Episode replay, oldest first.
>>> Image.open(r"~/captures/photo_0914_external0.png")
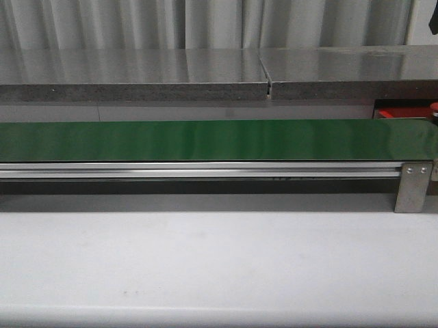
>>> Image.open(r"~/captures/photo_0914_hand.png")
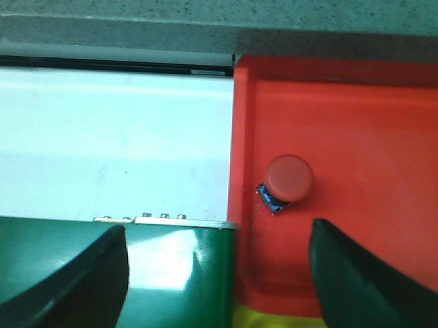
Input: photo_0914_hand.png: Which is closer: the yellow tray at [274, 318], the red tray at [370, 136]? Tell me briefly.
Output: The yellow tray, it seems.
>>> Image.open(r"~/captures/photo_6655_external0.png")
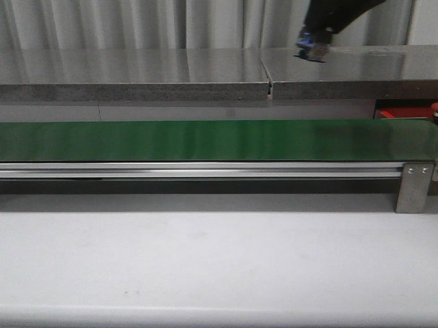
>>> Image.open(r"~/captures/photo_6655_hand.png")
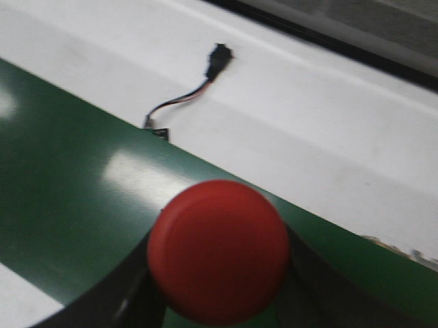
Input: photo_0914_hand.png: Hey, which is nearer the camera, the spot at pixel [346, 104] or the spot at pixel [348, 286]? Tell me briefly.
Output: The spot at pixel [348, 286].
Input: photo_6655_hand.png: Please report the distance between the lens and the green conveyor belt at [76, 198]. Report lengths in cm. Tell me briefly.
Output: Approximately 27.9 centimetres.
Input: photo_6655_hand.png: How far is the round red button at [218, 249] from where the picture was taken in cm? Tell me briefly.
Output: 8.4 centimetres from the camera.
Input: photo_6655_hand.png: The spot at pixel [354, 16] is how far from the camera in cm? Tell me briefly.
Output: Roughly 29.2 centimetres.
